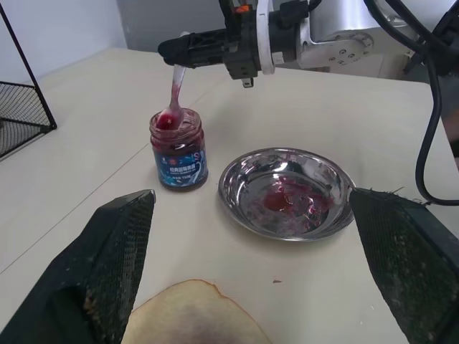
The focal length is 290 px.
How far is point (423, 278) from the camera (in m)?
0.06
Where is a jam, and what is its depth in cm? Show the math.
Pixel: (179, 150)
Edge pixels: (154, 155), (204, 146)
Size in the image = sqrt((204 - 154)^2 + (155 - 146)^2) = 51 px
True size: about 5.2 cm
Depth = focal length * true size / size in the image = 290 * 5.2 / 51 = 29.6 cm
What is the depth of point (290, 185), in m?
0.31
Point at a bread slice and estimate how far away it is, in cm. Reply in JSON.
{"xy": [190, 313], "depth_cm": 20.1}
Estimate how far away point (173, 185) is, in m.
0.31
